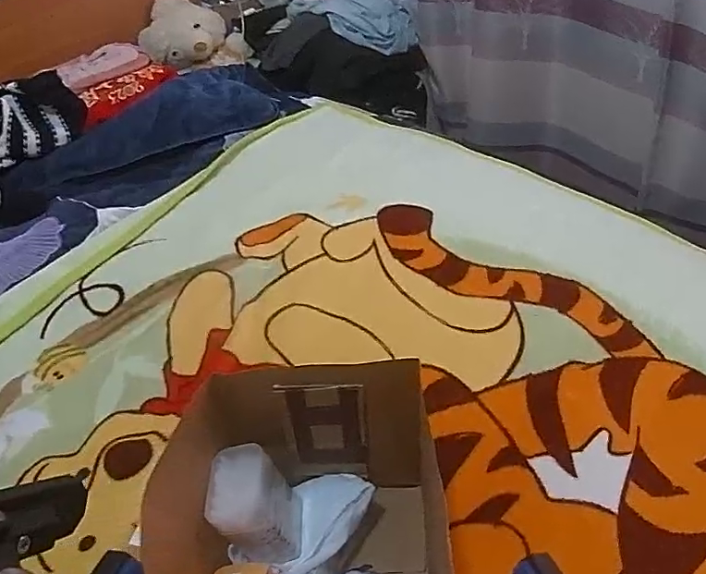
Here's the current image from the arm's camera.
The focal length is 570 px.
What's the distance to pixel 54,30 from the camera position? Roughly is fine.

130 centimeters

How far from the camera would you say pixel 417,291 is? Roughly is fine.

68 centimeters

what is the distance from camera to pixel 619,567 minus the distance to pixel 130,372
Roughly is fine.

-20 centimeters

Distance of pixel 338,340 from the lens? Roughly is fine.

62 centimeters

